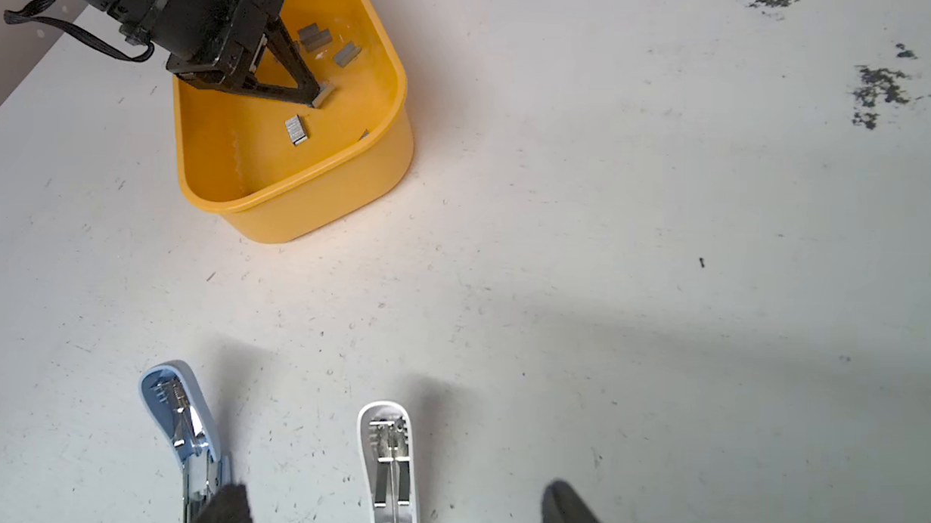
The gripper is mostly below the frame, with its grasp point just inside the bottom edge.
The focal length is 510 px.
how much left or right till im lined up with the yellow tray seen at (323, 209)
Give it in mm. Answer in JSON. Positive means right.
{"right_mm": -44}

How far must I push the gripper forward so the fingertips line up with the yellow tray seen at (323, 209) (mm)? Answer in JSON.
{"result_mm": 245}

